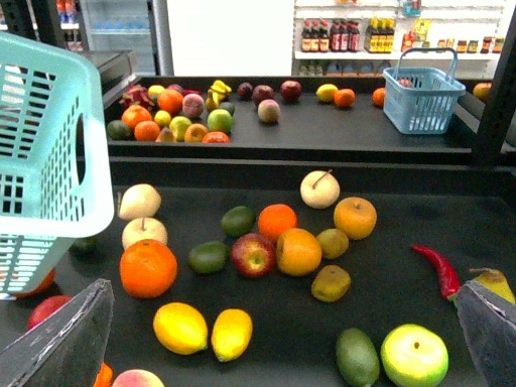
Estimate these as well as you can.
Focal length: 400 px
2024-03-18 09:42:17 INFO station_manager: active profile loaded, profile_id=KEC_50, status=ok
Q1. The lemon at column 231, row 335: how wide? (in centimeters)
A1. 5.9

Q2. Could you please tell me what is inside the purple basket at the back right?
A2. The basket is light blue, not purple.

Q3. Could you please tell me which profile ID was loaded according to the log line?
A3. KEC_50

Q4. Let me know the depth of the chilli at column 446, row 274. (in centimeters)
A4. 71.9

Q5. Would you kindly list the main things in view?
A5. Assorted fruit and vegetables, baskets, bottles, gripper fingers

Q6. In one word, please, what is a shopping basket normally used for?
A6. Carrying

